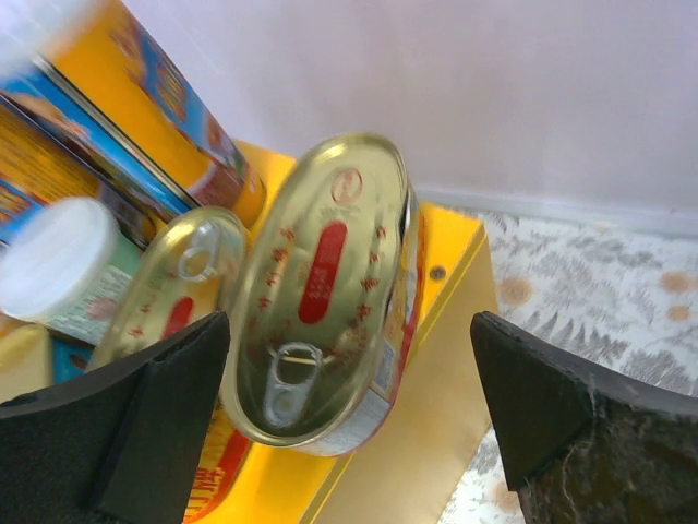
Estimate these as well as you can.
**Question:** Approach-axis distance from fingertips to the gold oval fish tin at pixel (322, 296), please. Give it in metres. Leave out the unit.
**Answer:** 0.024

**Question:** Lateral shift needed to align the end effector with the gold oval fish tin, in metres? Leave out the unit. Positive means left.
**Answer:** 0.012

